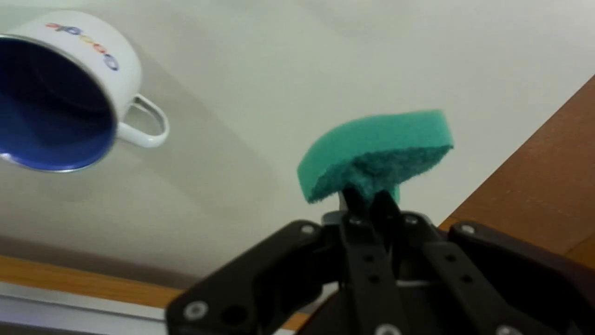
1. So how far away from us is the point at [401, 87] in this picture?
0.335 metres
2. What's the camera's distance to the point at [37, 144]?
0.250 metres
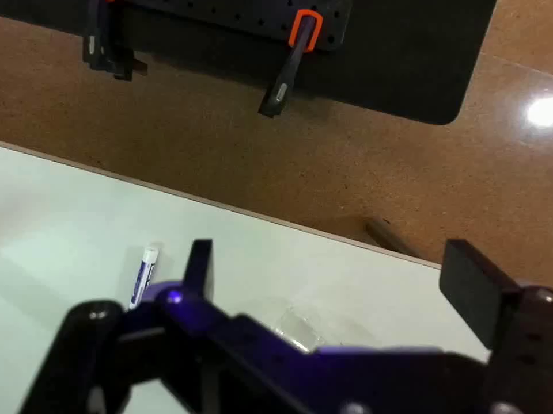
3. So how far away from us is the point at [324, 337] in this picture?
0.630 metres
4. What's the camera's distance to the point at [19, 167]?
0.545 metres
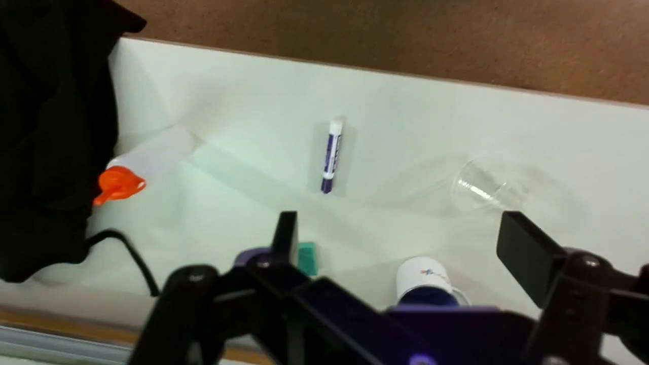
5. So how far away from us is the point at [219, 63] in this picture?
0.561 metres
6. What's the camera's distance to the point at [118, 312]?
0.790 metres
